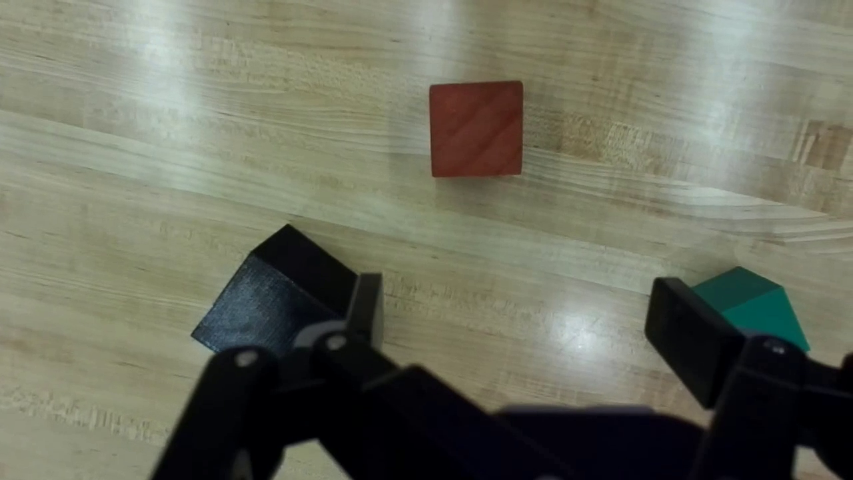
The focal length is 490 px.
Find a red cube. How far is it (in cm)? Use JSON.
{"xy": [475, 109], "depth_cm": 25.5}
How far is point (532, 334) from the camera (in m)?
0.345
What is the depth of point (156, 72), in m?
0.313
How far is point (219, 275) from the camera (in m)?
0.346
